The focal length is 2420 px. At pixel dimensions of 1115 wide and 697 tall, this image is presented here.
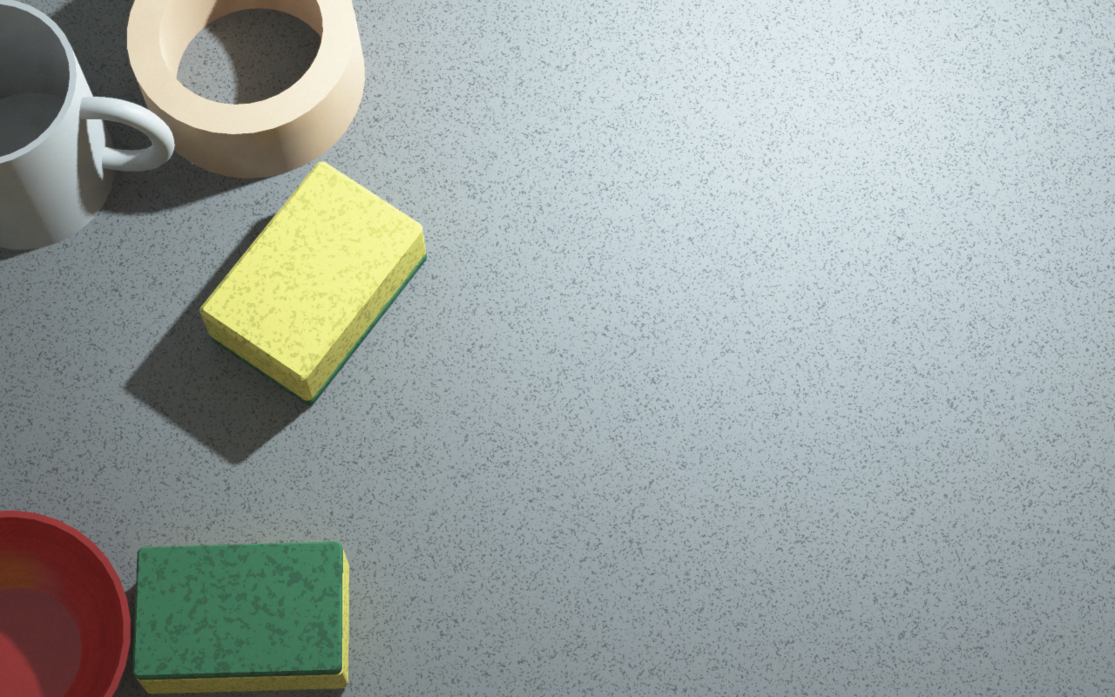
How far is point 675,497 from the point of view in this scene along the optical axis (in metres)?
1.085

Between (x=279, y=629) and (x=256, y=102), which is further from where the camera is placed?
(x=256, y=102)

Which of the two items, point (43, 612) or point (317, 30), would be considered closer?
point (43, 612)

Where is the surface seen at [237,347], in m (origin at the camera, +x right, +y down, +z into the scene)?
(-0.145, -0.001, 1.092)

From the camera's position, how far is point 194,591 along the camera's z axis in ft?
3.408

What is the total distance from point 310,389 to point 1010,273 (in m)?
0.327

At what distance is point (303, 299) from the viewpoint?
108.3cm

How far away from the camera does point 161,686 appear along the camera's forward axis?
1.042 metres

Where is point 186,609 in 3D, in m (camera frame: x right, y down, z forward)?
(-0.159, 0.112, 1.036)

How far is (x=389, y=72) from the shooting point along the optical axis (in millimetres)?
1163

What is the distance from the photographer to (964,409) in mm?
1097

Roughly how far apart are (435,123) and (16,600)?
0.971 ft

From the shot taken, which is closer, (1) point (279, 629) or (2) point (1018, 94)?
(1) point (279, 629)

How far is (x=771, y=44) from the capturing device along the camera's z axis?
1.165 metres

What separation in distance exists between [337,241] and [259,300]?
44 mm

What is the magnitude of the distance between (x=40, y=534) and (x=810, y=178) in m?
0.390

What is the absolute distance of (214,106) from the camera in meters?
1.104
